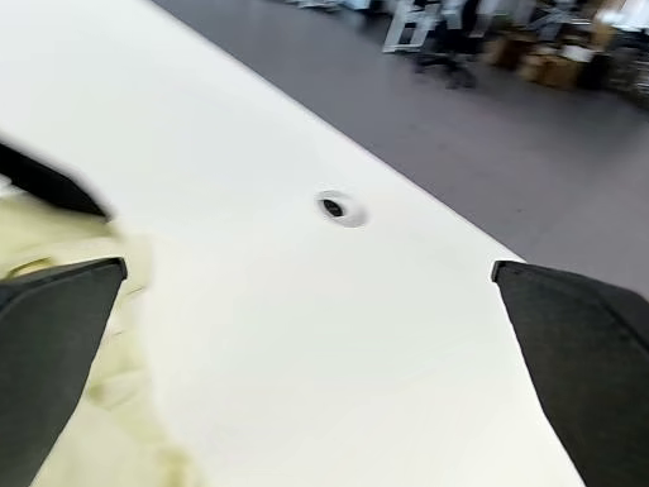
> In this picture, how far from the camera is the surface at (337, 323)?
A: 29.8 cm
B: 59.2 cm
A
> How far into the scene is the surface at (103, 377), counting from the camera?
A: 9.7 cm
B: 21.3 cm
B
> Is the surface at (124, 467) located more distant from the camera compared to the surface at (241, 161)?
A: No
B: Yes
A
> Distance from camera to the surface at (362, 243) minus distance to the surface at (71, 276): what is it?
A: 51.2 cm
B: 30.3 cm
B
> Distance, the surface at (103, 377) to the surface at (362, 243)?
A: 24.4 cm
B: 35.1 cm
A
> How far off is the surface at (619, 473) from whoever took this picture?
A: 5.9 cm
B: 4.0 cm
A
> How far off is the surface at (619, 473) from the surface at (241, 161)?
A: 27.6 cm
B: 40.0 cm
B
